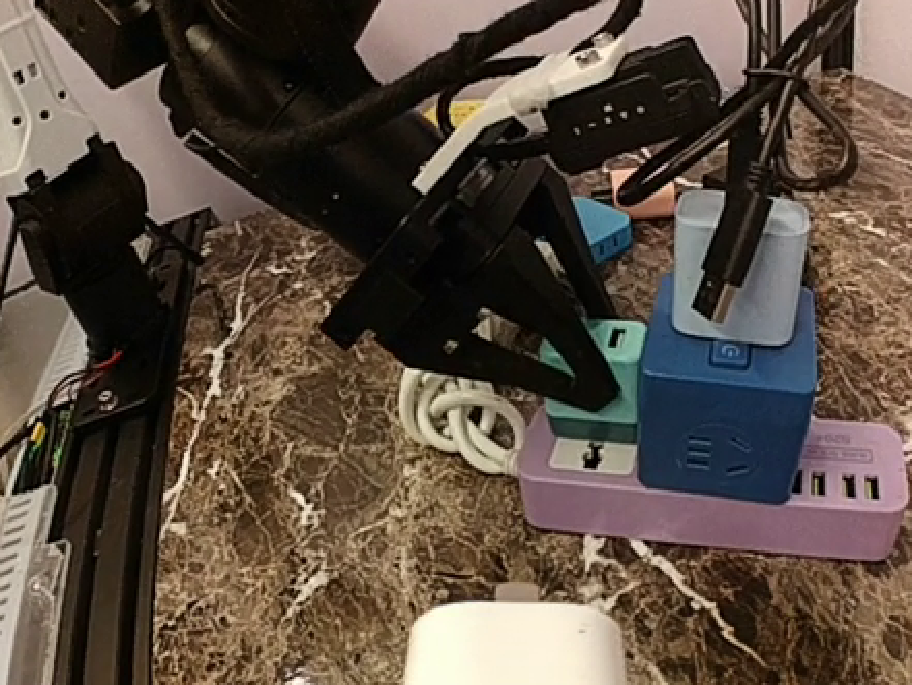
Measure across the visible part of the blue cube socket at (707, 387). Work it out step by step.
True size ≈ 5.5 cm
Edges: (642, 381), (810, 399)
Apparent size = √((810 − 642)² + (399 − 381)²) = 169 px
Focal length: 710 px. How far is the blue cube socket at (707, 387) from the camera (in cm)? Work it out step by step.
Distance = focal length × true size ÷ apparent size = 710 × 5.5 ÷ 169 = 23.1 cm
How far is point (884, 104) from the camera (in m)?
0.594
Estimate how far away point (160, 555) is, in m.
0.324
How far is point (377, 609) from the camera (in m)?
0.284
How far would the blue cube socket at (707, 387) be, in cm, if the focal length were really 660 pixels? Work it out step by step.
Distance = focal length × true size ÷ apparent size = 660 × 5.5 ÷ 169 = 21.5 cm
